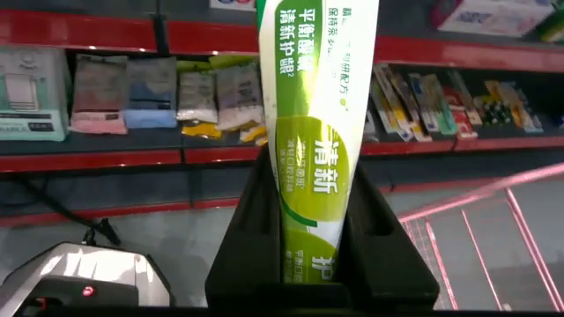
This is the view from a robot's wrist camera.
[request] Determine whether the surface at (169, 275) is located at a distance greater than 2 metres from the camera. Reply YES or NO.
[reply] NO
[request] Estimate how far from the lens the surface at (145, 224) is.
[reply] 1.160 metres
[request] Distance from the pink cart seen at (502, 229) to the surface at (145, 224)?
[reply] 1.783 metres
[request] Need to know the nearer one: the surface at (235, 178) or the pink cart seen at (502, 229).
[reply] The surface at (235, 178)
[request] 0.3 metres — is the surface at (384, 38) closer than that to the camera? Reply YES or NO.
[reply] NO
